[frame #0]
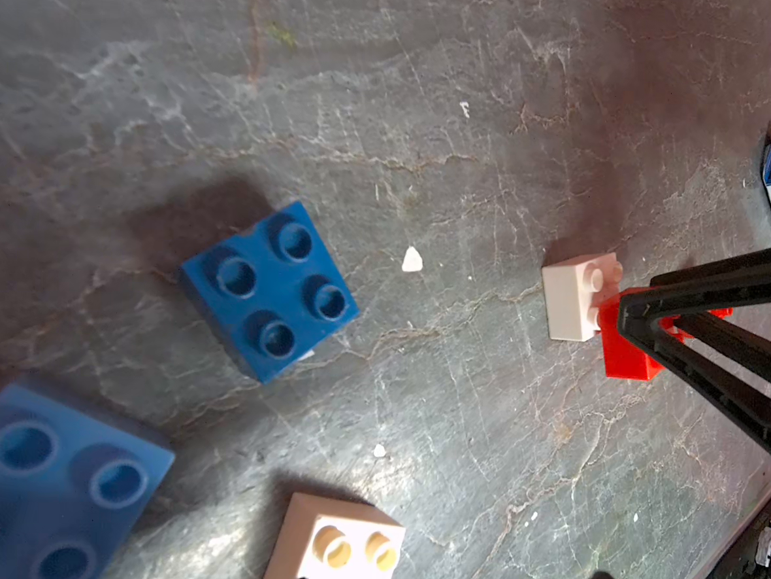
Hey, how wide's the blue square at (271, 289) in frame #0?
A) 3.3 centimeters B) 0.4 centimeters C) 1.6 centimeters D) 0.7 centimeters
A

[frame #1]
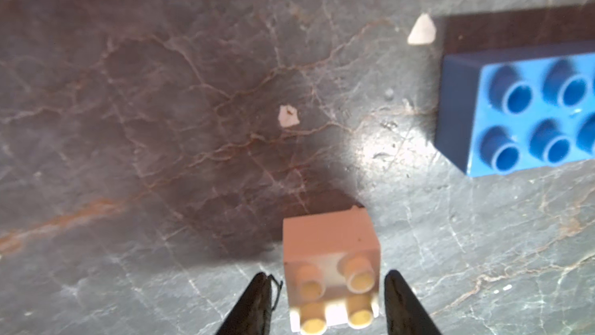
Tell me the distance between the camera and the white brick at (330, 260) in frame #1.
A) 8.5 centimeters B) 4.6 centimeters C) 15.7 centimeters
A

